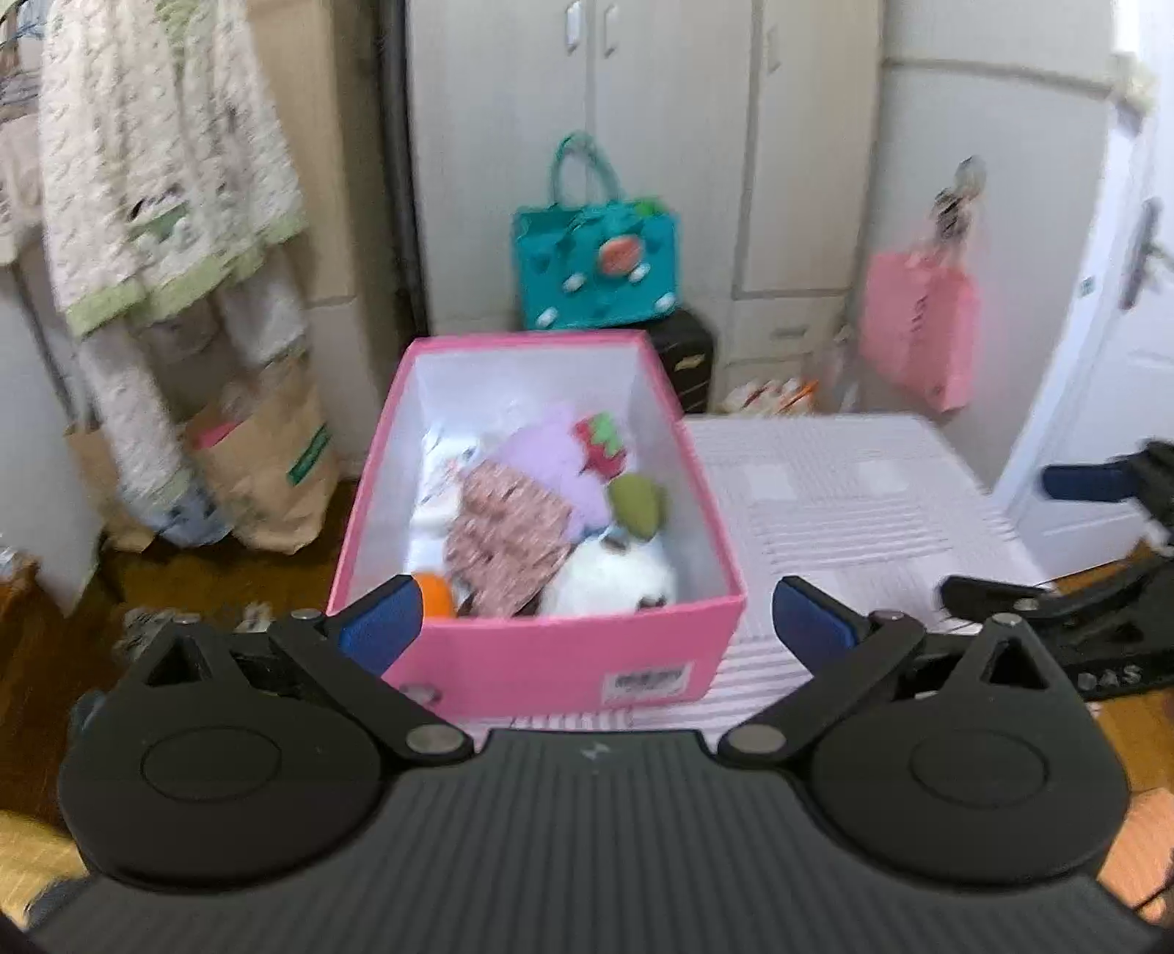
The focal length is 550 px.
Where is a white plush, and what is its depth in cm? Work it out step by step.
Pixel: (609, 574)
Opposite edges: (554, 577), (673, 571)
Span in the image = √((673 - 554)² + (577 - 571)²) = 119 px
Actual span ≈ 7.1 cm
Distance = focal length · actual span / span in the image = 550 · 7.1 / 119 = 32.8 cm
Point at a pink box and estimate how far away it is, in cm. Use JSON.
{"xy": [478, 382], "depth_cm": 47.6}
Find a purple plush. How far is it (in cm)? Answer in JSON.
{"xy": [544, 448], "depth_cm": 40.7}
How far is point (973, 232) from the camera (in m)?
0.811
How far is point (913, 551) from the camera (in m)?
0.412
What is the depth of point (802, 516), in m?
0.451
